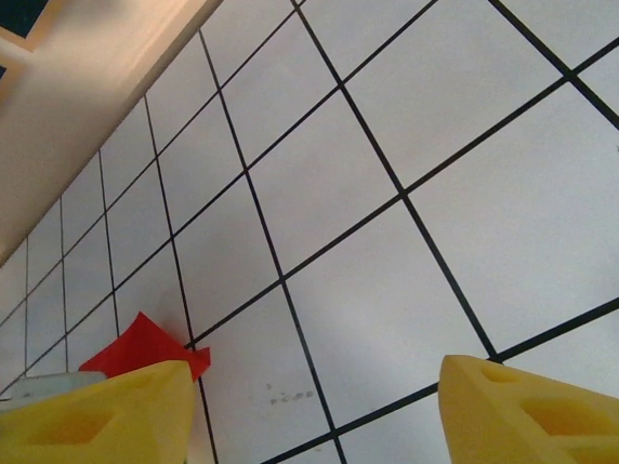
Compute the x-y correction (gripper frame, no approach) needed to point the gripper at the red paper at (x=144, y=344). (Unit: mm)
left 133 millimeters; down 171 millimeters

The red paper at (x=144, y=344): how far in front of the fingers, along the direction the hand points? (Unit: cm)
20 centimeters

